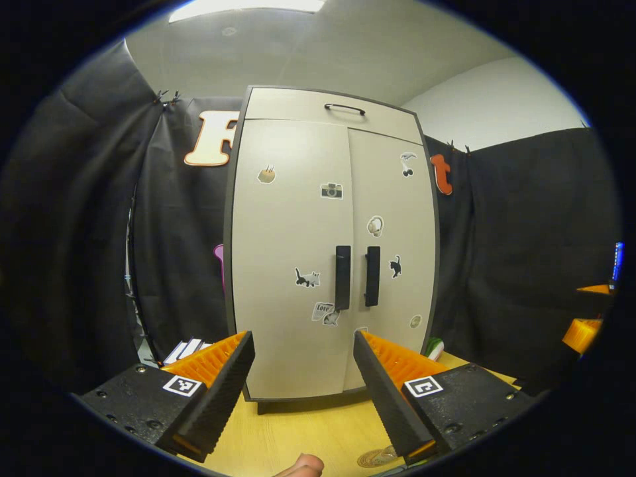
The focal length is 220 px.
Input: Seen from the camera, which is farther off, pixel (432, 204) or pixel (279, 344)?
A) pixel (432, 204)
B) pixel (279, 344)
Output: A)
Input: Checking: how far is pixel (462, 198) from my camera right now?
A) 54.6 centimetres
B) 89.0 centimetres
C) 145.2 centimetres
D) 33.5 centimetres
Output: B)
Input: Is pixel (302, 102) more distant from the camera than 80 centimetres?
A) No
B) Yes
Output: A)
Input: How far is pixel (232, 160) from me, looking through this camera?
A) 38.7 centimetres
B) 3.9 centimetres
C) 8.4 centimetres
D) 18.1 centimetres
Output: A)
